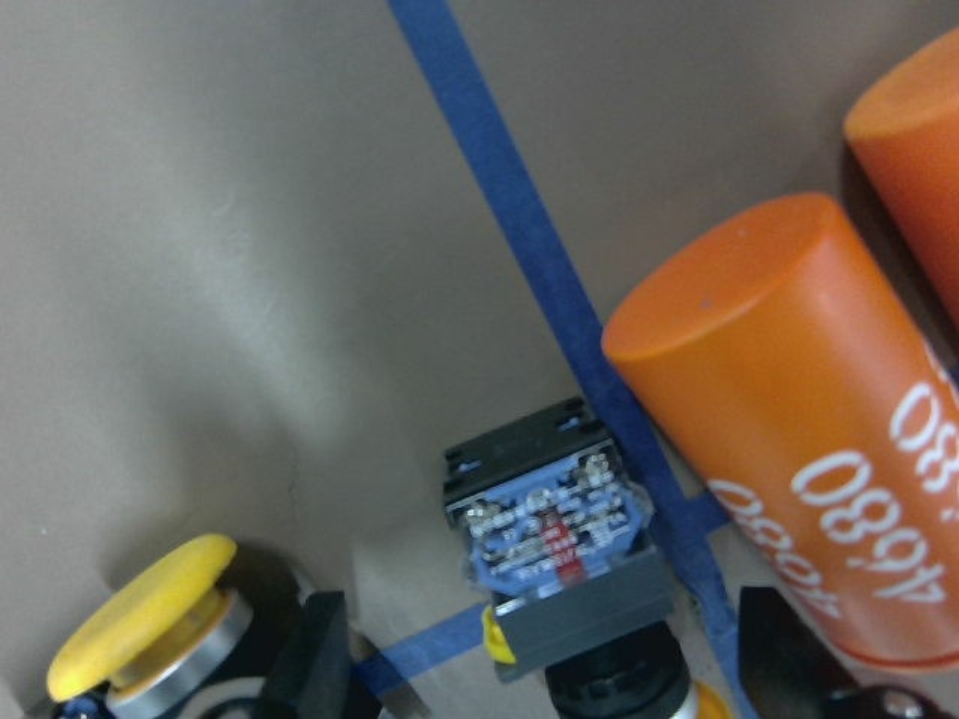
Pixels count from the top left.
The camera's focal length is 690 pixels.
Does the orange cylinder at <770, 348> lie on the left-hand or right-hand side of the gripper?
right
